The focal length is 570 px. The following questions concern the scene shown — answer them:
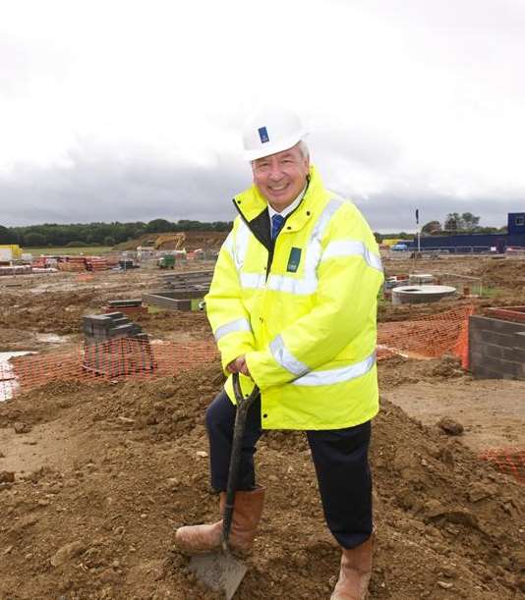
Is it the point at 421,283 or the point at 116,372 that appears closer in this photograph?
the point at 116,372

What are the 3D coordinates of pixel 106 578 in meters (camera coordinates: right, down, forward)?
(-0.78, 1.41, 2.89)

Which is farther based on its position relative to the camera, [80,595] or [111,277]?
[111,277]

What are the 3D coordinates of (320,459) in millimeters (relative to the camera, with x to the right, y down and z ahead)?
(266, 723, 2607)

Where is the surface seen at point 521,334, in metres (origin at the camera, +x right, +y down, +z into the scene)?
(3.74, 0.50, 8.29)

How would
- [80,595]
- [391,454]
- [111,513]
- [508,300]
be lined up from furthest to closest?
1. [508,300]
2. [391,454]
3. [111,513]
4. [80,595]

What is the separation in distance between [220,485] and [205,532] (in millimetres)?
241

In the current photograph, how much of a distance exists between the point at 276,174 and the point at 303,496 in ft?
7.31

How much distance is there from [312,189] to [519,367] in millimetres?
7058

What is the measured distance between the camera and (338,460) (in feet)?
8.40

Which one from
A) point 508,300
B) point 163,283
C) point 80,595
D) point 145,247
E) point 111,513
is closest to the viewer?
point 80,595

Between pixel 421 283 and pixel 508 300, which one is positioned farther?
pixel 421 283

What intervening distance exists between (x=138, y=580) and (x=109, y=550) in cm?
32

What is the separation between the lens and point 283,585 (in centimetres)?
291

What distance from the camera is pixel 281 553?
3.11 meters

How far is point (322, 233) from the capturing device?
2.49m

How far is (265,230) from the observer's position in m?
2.71

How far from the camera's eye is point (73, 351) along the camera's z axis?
12.5 metres

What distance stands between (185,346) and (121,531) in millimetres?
9146

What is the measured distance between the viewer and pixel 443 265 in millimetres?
39156

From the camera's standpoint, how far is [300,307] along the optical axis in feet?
8.38

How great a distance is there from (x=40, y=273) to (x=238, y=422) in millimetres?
40765

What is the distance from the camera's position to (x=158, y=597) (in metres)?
2.73
